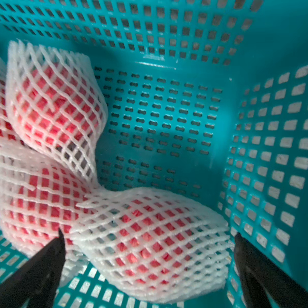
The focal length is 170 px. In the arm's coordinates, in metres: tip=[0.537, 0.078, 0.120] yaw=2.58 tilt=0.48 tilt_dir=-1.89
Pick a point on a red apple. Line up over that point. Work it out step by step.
Red apple: at (145, 221)
Where the gripper would land: (156, 225)
Gap right in the image ~ -0.008 m
Gap up in the image ~ 0.002 m
Image right, in the arm's axes = (cos(yaw), sin(yaw)) = (cos(2.58), sin(2.58)) = (-0.846, 0.533)
Image up, in the arm's axes = (-sin(yaw), cos(yaw)) = (-0.533, -0.846)
Move = gap right * image right + gap up * image up = -0.008 * (-0.846, 0.533) + 0.002 * (-0.533, -0.846) = (0.006, -0.006) m
New position = tip + move = (0.537, 0.078) + (0.006, -0.006) = (0.543, 0.072) m
Length of the move = sqrt(0.006**2 + (-0.006)**2) = 0.008 m
Lined up before the move (within 0.02 m)? 0.008 < 0.02, so yes
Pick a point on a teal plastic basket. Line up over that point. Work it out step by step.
Teal plastic basket: at (285, 79)
Where the gripper would land: (156, 225)
Gap right in the image ~ 0.091 m
Gap up in the image ~ 0.098 m
Image right, in the arm's axes = (cos(yaw), sin(yaw)) = (cos(2.58), sin(2.58)) = (-0.846, 0.533)
Image up, in the arm's axes = (-sin(yaw), cos(yaw)) = (-0.533, -0.846)
Move = gap right * image right + gap up * image up = 0.091 * (-0.846, 0.533) + 0.098 * (-0.533, -0.846) = (-0.129, -0.034) m
New position = tip + move = (0.537, 0.078) + (-0.129, -0.034) = (0.408, 0.044) m
Length of the move = sqrt((-0.129)**2 + (-0.034)**2) = 0.133 m
Lined up before the move (within 0.02 m)? 0.133 >= 0.02, so no
